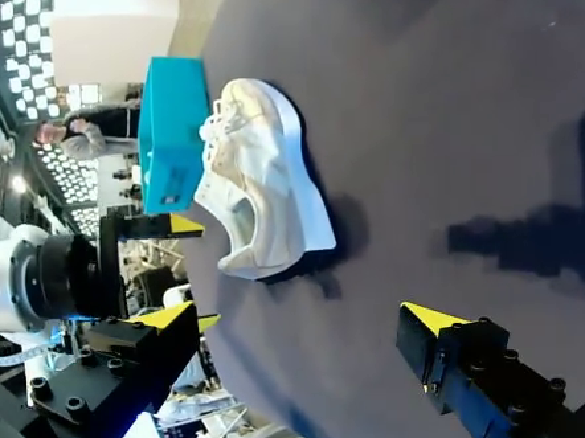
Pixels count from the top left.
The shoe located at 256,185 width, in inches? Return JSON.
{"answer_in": 5.4}

